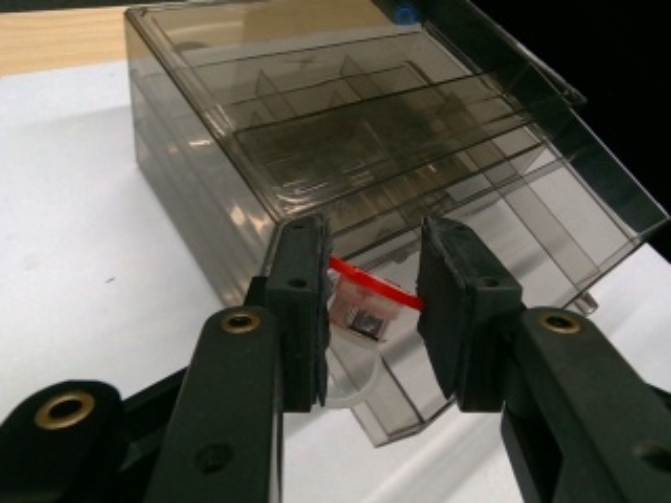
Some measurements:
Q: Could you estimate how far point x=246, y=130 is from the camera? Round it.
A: From where the picture was taken, point x=246, y=130 is about 18 centimetres away.
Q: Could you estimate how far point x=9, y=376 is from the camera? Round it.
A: From where the picture was taken, point x=9, y=376 is about 20 centimetres away.
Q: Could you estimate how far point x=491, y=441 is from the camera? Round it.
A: From where the picture was taken, point x=491, y=441 is about 25 centimetres away.
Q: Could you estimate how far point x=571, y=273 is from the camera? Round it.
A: From where the picture was taken, point x=571, y=273 is about 24 centimetres away.
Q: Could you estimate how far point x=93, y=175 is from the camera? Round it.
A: From where the picture was taken, point x=93, y=175 is about 27 centimetres away.
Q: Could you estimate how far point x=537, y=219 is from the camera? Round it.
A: From where the picture was taken, point x=537, y=219 is about 25 centimetres away.
